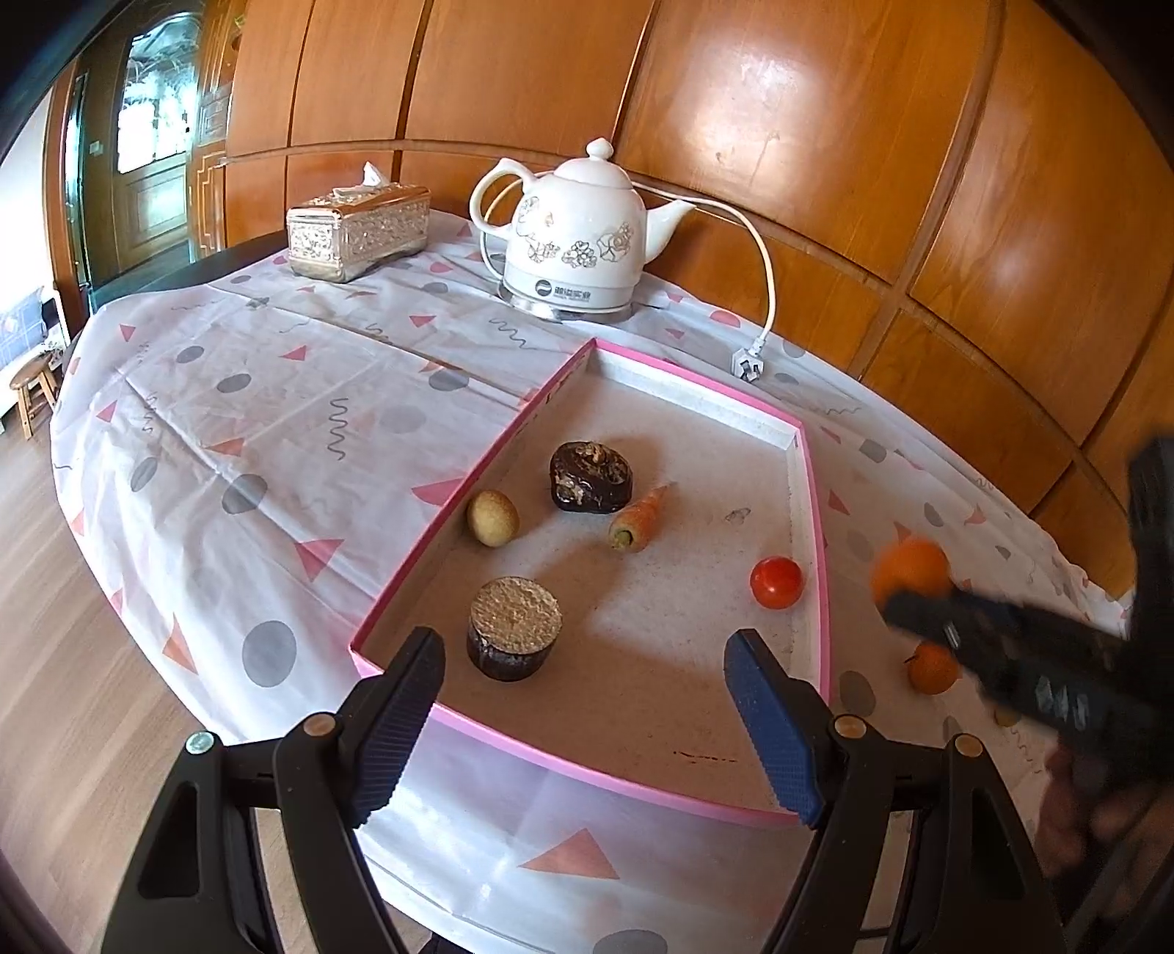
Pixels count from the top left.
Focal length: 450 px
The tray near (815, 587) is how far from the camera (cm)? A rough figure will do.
21cm.
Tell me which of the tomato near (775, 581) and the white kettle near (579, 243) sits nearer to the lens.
The tomato.
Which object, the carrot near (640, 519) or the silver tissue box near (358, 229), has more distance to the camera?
The silver tissue box.
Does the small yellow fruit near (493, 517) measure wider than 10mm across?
Yes.
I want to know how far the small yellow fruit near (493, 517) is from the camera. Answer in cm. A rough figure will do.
20cm.
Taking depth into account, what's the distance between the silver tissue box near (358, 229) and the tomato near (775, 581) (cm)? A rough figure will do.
54cm.
